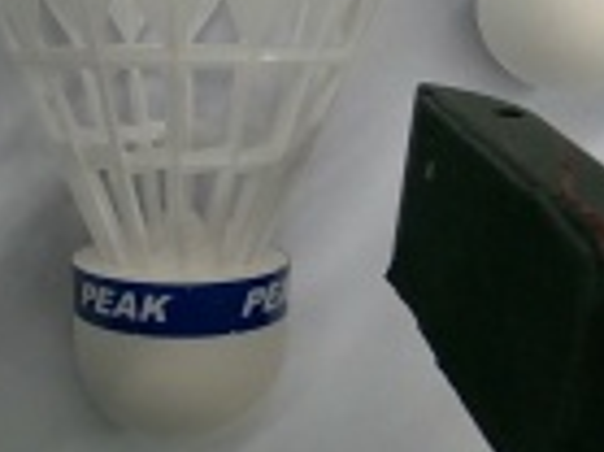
### Who's closer to the camera, the spot at pixel column 341, row 375 or the spot at pixel column 571, row 236?
[a] the spot at pixel column 571, row 236 [b] the spot at pixel column 341, row 375
[a] the spot at pixel column 571, row 236

### Who's closer to the camera, the spot at pixel column 571, row 123 or the spot at pixel column 532, row 154?
[a] the spot at pixel column 532, row 154 [b] the spot at pixel column 571, row 123
[a] the spot at pixel column 532, row 154

### Who's closer to the camera, the spot at pixel column 354, row 345 or the spot at pixel column 210, row 189?
[a] the spot at pixel column 354, row 345 [b] the spot at pixel column 210, row 189
[b] the spot at pixel column 210, row 189

### What's the depth of the spot at pixel column 45, row 271 in this frame?
[a] 18.3cm [b] 12.1cm [c] 27.7cm
[b] 12.1cm

### Tell me the distance between the spot at pixel column 341, row 375 and the spot at pixel column 571, row 123.
[a] 0.6cm [b] 5.1cm [c] 2.5cm [d] 1.3cm
[b] 5.1cm

